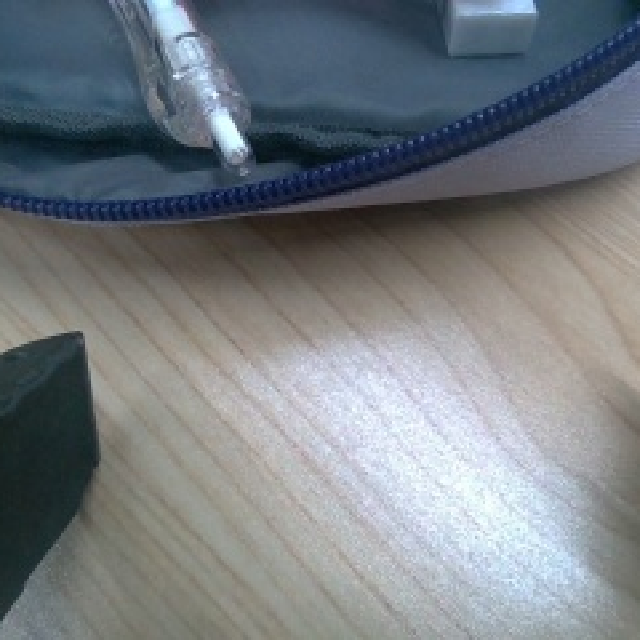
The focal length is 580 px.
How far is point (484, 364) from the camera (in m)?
0.104
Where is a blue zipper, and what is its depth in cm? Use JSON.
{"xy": [428, 150], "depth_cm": 8.7}
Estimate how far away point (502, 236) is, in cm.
11.6
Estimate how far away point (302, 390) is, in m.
0.102
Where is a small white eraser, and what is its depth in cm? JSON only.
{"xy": [505, 33], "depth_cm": 12.5}
